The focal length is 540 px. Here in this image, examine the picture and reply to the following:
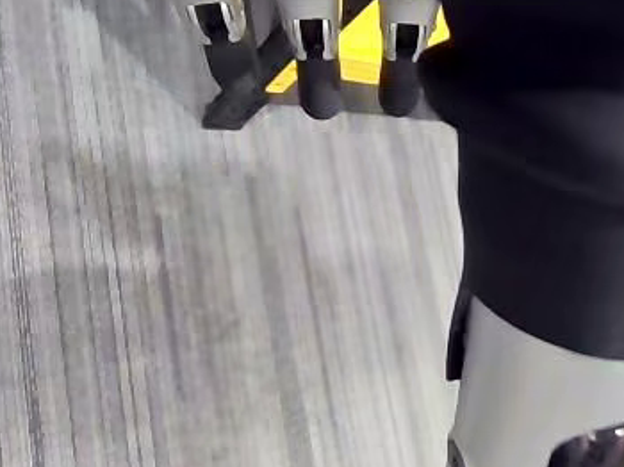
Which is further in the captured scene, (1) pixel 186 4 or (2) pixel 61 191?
(2) pixel 61 191

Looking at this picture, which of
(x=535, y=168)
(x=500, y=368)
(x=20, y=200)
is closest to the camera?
(x=535, y=168)

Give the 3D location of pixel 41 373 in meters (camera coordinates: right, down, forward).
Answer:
(-0.243, 0.126, 0.581)

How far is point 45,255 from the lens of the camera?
0.59 m

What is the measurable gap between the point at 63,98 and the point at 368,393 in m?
0.49

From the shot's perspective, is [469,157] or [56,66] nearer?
[469,157]

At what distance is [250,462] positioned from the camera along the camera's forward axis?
645mm

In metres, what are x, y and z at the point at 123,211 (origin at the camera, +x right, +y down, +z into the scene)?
(-0.194, -0.027, 0.629)

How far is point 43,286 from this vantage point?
59.0 cm

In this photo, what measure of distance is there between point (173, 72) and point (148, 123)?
0.08m

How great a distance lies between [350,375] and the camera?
0.71 metres

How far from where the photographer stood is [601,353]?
64mm

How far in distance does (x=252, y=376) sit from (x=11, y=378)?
222 mm

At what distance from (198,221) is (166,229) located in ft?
0.11

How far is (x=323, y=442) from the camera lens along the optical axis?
26.95 inches

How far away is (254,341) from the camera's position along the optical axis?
66.9cm

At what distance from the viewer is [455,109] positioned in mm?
61

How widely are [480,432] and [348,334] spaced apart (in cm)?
64.6

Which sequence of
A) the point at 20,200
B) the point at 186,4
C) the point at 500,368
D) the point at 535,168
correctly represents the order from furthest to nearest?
the point at 20,200 > the point at 186,4 > the point at 500,368 > the point at 535,168

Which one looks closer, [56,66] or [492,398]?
[492,398]

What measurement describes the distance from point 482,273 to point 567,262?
14 mm

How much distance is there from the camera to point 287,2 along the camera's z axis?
0.15 meters

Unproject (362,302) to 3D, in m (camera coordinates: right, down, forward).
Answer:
(0.070, 0.092, 0.740)
